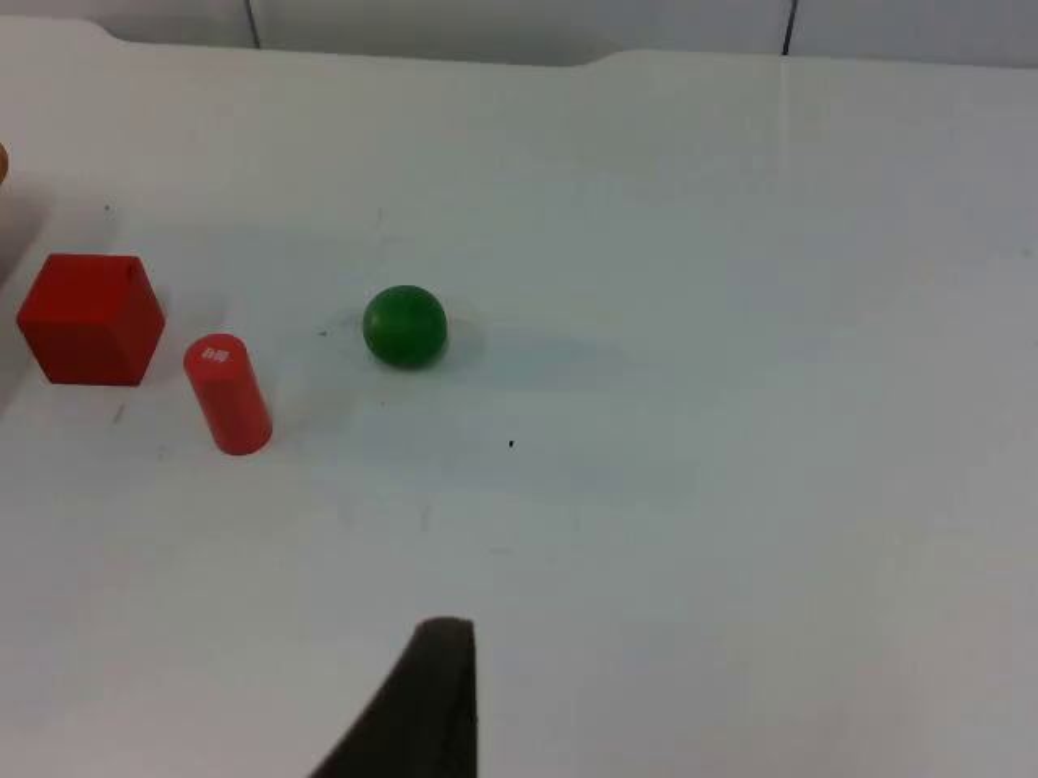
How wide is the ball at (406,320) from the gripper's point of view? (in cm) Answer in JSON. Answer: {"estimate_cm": 4.4}
